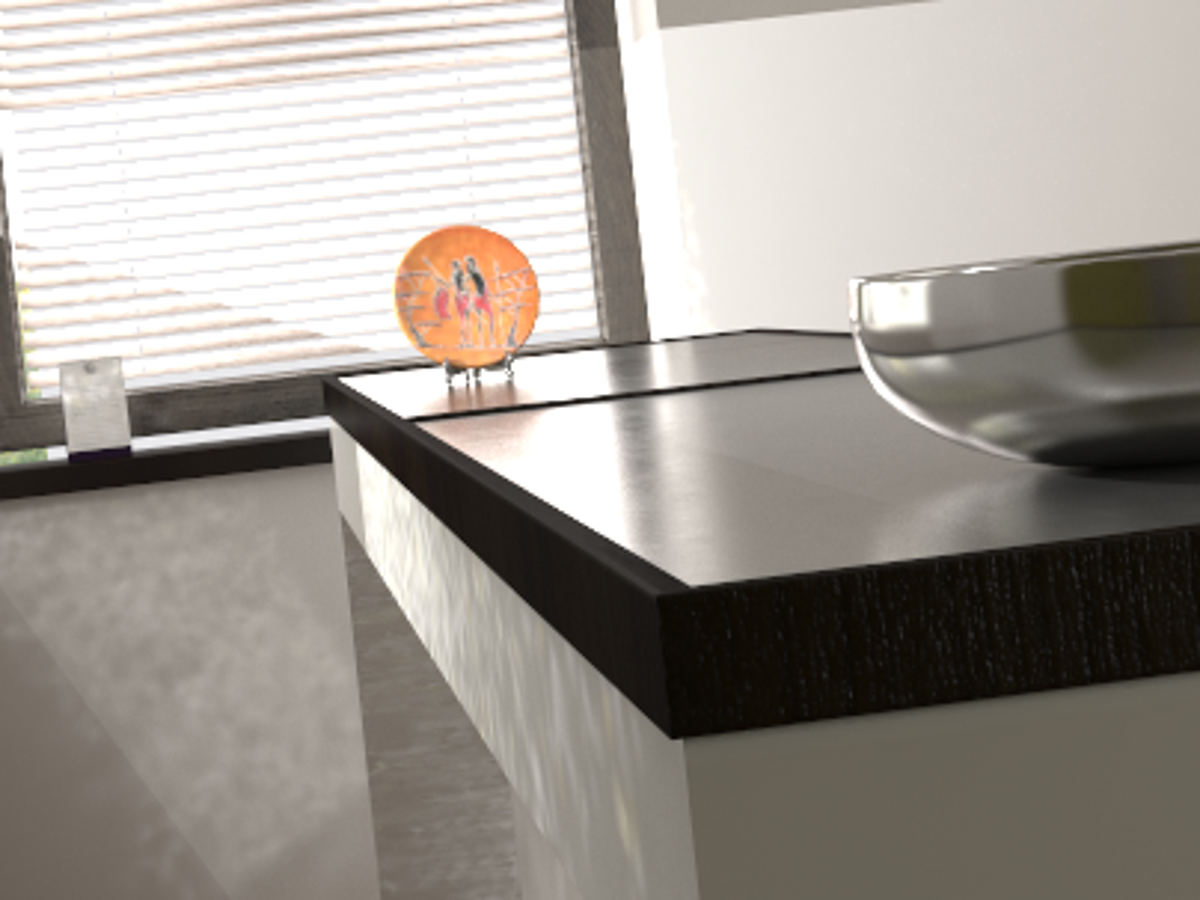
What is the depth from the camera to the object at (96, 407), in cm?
446.8
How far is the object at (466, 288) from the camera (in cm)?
323.3
